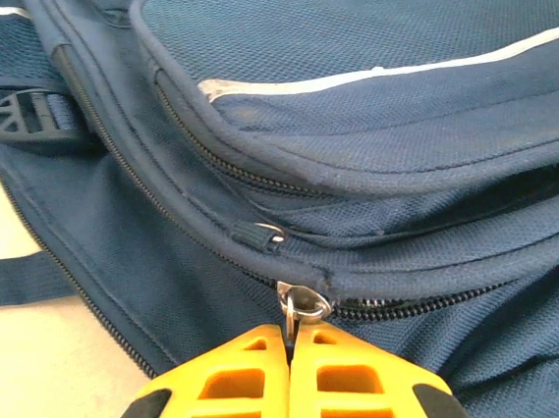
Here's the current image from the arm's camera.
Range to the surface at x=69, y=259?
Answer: Approximately 0.153 m.
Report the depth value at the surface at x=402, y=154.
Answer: Approximately 0.088 m.
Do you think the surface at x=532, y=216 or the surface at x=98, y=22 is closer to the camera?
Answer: The surface at x=532, y=216.
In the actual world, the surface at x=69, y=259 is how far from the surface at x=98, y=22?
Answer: Approximately 0.096 m.
